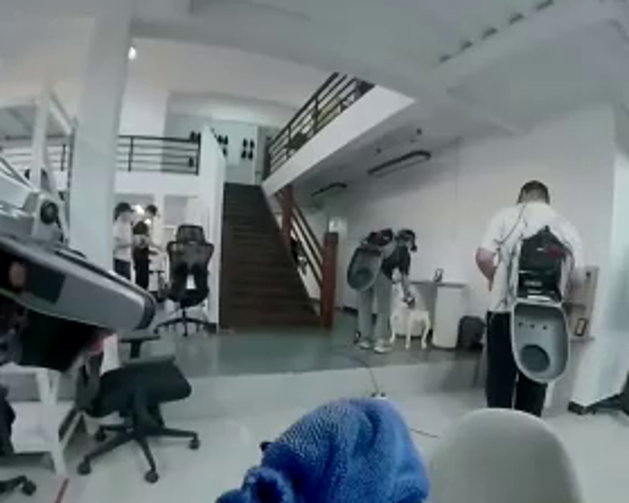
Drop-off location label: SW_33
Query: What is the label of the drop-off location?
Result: The drop-off location label is SW_33.
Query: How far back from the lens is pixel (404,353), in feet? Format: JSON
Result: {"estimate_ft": 11.1}
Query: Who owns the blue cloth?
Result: The photo can't show that.
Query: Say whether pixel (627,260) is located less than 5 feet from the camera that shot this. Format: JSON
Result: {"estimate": false}
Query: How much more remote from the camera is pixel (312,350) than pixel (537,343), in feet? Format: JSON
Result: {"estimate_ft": 5.4}
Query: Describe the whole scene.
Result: This is a bright indoor space with white walls, a dark staircase and an upper level with railings. Several people are standing around, and two of them on the right wear bulky grey and black gear on their backs. There are office chairs on the left and a bundled blue cloth in the foreground.
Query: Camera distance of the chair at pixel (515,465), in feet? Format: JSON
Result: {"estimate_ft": 2.0}
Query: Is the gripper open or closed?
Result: I can't tell whether the gripper is open or closed from this view.
